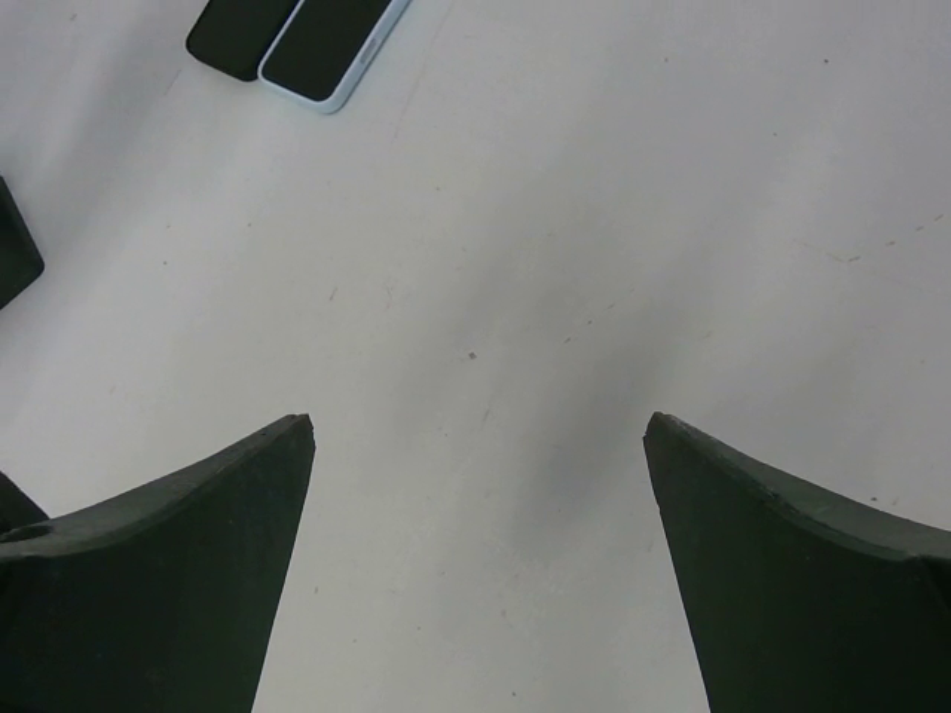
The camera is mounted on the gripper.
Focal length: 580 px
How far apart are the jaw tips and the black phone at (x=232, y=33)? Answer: 43.8 cm.
